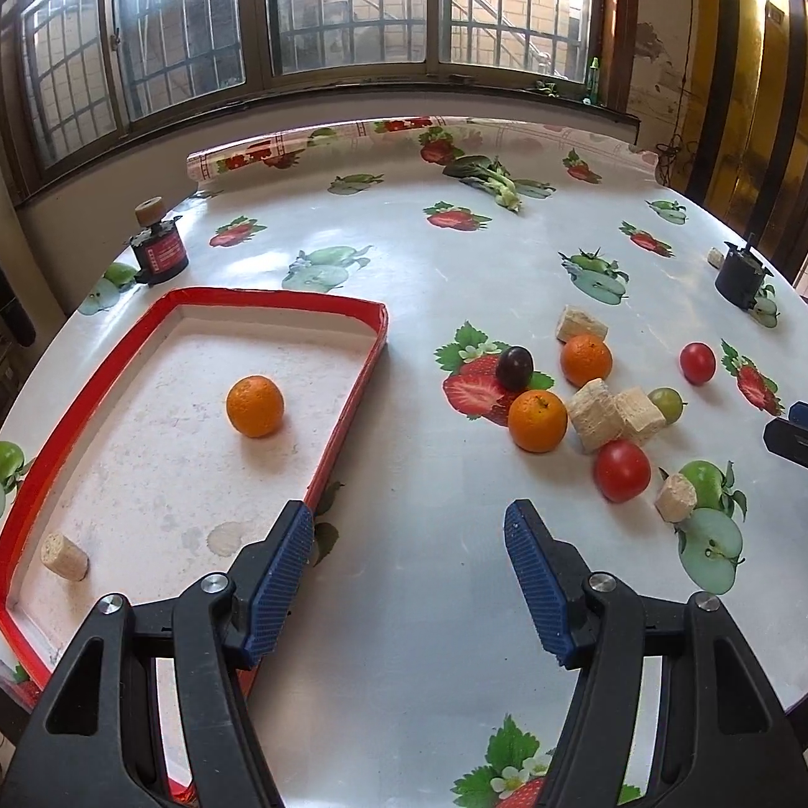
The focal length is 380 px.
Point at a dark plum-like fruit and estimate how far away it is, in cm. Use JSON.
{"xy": [514, 368], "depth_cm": 22.9}
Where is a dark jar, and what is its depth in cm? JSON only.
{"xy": [159, 248], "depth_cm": 32.0}
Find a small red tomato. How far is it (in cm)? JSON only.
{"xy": [621, 470], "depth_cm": 17.7}
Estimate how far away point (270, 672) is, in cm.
13.7
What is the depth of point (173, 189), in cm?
113.5
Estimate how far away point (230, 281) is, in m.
0.333
